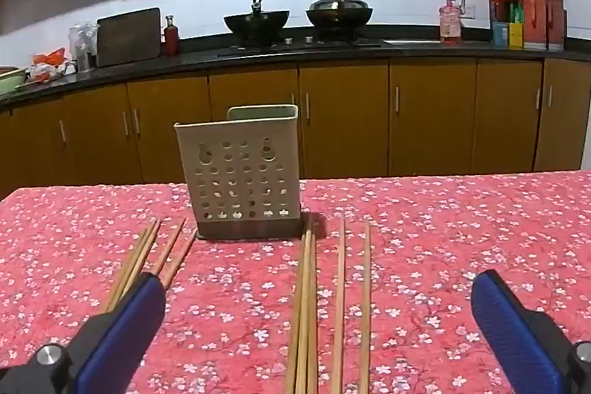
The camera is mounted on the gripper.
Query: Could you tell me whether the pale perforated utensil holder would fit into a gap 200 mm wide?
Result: Yes
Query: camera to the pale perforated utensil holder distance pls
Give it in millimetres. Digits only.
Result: 393
